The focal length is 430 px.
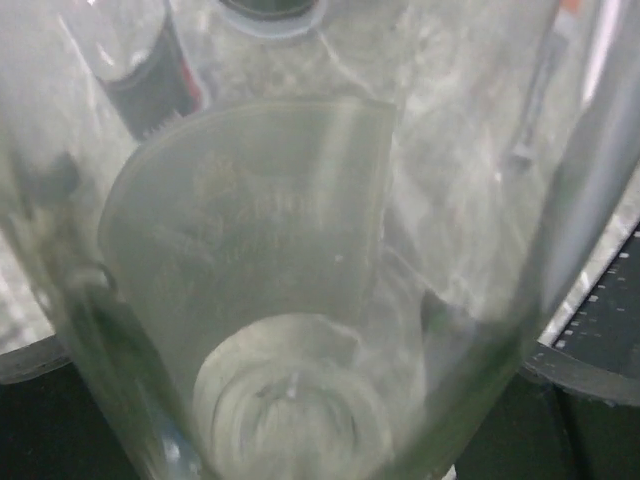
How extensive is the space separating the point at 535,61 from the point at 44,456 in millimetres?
345

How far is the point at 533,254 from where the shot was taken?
0.970 ft

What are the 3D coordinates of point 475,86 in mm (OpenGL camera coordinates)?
(113, 111, -311)

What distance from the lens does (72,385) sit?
7.8 centimetres

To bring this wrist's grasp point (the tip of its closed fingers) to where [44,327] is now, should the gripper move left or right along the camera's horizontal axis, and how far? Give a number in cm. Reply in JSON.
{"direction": "left", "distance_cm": 18.5}

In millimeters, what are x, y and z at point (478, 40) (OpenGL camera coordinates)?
(116, 145, -312)

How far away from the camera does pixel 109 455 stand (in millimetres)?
92

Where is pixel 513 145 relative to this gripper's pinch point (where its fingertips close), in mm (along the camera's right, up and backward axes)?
(138, 84, -146)

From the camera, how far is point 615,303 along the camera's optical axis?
0.300 m

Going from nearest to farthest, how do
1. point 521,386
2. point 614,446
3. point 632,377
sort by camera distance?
1. point 614,446
2. point 521,386
3. point 632,377

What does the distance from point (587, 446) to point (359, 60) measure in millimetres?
355

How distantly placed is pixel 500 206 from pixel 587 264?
8.3 cm

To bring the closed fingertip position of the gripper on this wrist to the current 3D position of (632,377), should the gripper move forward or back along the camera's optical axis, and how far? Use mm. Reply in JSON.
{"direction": "forward", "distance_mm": 138}

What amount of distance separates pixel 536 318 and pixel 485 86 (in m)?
0.170

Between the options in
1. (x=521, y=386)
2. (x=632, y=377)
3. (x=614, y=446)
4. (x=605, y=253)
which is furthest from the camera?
(x=605, y=253)

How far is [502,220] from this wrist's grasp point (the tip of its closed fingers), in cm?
19.8

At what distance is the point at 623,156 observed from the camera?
323 mm

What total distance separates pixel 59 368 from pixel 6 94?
0.977 ft

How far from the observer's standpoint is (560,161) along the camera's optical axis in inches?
11.72

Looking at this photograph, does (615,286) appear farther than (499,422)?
Yes

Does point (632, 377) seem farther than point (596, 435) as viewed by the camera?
Yes

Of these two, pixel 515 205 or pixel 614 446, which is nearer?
pixel 614 446

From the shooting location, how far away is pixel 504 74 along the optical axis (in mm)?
303

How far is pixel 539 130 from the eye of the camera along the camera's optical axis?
29.7cm

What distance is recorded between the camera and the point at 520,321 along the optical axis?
0.304 metres

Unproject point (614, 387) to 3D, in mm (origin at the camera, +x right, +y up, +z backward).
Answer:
(47, -23, -67)
